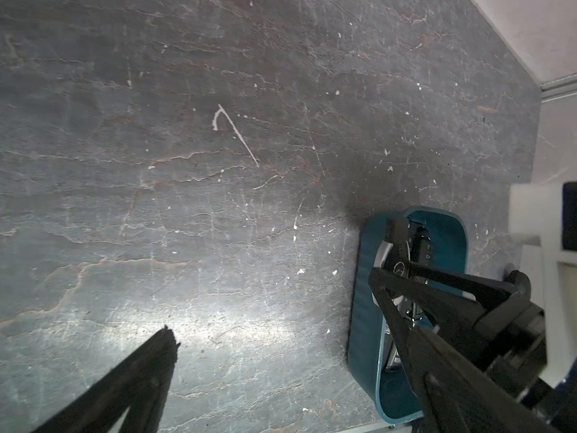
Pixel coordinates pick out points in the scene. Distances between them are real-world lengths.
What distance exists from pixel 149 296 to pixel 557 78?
3.218 ft

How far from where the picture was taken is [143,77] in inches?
8.31

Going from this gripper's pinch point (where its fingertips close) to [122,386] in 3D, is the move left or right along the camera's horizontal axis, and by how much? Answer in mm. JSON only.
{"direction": "left", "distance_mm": 47}

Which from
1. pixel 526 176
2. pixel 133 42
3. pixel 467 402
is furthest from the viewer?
pixel 526 176

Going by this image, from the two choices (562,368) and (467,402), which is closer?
(467,402)

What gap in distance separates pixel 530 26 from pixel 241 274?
2.471 ft

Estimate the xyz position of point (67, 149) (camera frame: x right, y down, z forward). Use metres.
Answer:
(-0.174, -0.050, 0.192)

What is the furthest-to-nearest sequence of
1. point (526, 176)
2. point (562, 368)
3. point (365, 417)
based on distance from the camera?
1. point (526, 176)
2. point (365, 417)
3. point (562, 368)

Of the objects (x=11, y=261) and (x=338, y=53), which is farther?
(x=338, y=53)

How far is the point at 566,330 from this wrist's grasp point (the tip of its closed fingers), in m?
0.133

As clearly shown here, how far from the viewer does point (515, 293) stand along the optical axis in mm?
161

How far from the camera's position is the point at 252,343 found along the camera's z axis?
0.897ft

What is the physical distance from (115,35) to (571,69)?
3.066 ft

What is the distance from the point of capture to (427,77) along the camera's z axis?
0.388 metres

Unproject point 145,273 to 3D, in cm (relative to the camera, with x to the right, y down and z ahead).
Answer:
(-12.9, 4.7, 22.2)

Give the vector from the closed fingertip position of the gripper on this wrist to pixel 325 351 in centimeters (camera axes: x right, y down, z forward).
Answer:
(4.8, 11.7, 22.4)

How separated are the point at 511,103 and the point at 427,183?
346 millimetres

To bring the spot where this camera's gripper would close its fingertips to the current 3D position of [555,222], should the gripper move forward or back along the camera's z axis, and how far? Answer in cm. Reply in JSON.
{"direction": "forward", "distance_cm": 1.8}

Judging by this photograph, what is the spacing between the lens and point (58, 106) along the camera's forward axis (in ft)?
0.615

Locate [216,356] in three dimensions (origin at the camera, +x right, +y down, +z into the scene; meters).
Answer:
(-0.074, 0.135, 0.256)

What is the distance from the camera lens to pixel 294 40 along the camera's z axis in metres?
0.275

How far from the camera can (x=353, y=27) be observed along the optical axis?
1.028ft

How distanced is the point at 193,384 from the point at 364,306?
0.673 feet

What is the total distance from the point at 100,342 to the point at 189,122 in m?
0.196

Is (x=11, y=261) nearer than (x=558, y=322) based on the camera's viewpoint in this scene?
No

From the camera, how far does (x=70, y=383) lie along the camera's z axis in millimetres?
203

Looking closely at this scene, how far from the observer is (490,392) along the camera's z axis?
6.4cm
